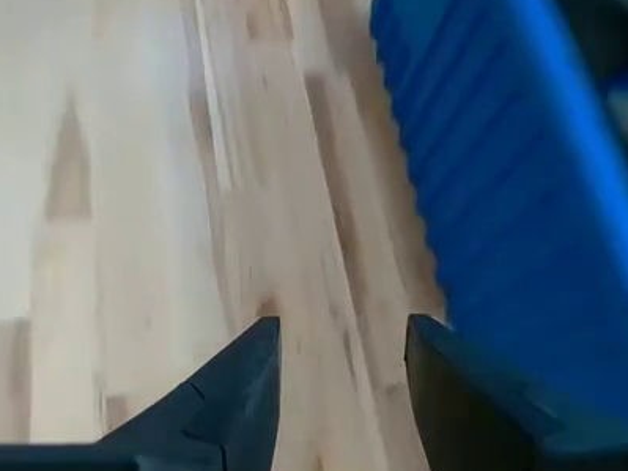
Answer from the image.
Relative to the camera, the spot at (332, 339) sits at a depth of 367 mm.
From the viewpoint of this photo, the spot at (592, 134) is 225 mm away.
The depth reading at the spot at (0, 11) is 416 mm.
